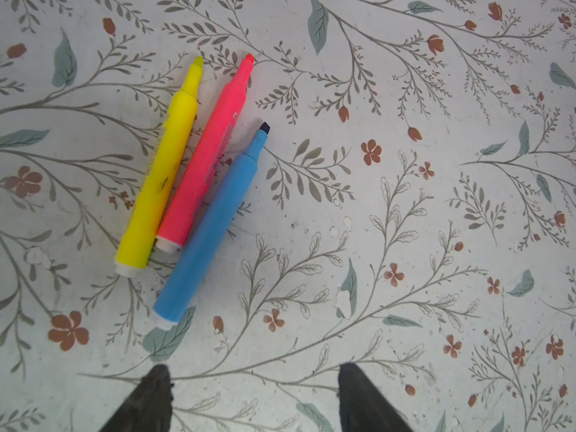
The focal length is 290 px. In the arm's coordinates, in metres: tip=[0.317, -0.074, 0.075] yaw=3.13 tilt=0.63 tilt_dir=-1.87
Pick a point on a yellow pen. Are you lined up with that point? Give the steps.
Yellow pen: pixel (160, 171)
Spot straight below the gripper: (229, 329)
Gap right in the picture ≈ -0.039 m
Gap up in the picture ≈ 0.082 m
Picture right, in the arm's axes = (cos(yaw), sin(yaw)) = (cos(3.13), sin(3.13)) = (-1.000, 0.012)
Picture up, in the arm's axes = (-sin(yaw), cos(yaw)) = (-0.012, -1.000)
Move = gap right * picture right + gap up * picture up = -0.039 * (-1.000, 0.012) + 0.082 * (-0.012, -1.000) = (0.038, -0.082) m
Target = tip + move = (0.317, -0.074) + (0.038, -0.082) = (0.355, -0.156) m
Distance to move = sqrt(0.038^2 + (-0.082)^2) = 0.090 m
Lined up (within 0.02 m)? 0.090 >= 0.02, so no
